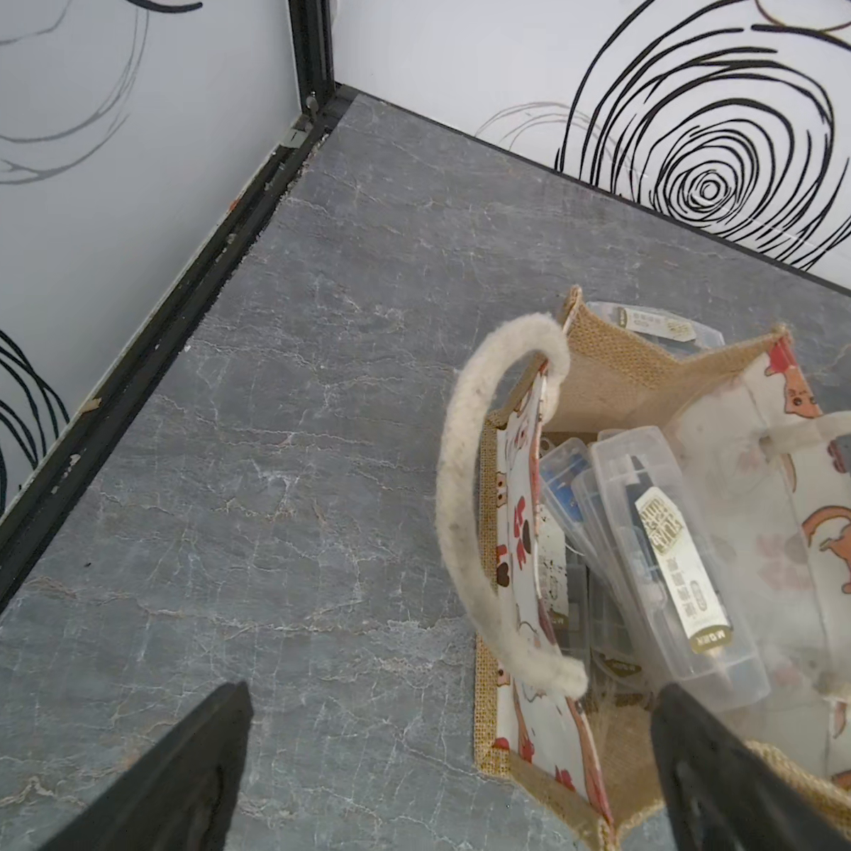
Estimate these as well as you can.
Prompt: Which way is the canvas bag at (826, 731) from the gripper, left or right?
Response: right

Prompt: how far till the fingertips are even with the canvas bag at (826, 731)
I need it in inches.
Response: 2.7 in

